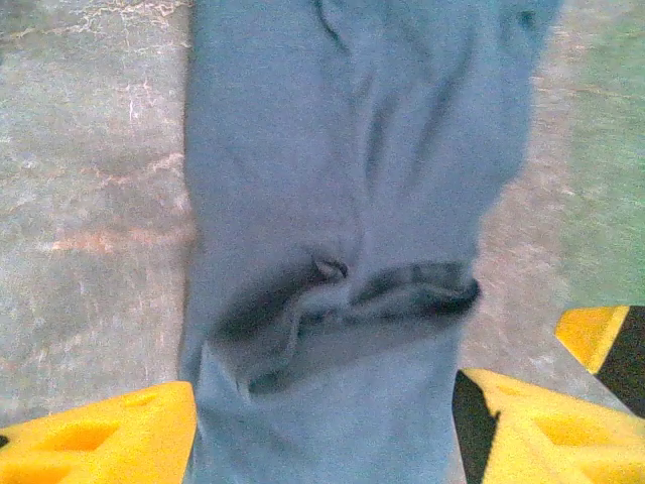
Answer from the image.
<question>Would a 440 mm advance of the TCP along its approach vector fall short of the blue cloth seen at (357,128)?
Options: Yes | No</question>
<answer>No</answer>
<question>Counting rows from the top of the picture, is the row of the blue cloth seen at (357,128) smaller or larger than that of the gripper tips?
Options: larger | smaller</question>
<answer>smaller</answer>
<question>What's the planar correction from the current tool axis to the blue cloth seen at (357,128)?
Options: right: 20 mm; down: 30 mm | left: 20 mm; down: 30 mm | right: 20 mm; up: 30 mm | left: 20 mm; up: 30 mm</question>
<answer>right: 20 mm; up: 30 mm</answer>
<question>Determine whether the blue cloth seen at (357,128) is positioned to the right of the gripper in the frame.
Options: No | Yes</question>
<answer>Yes</answer>
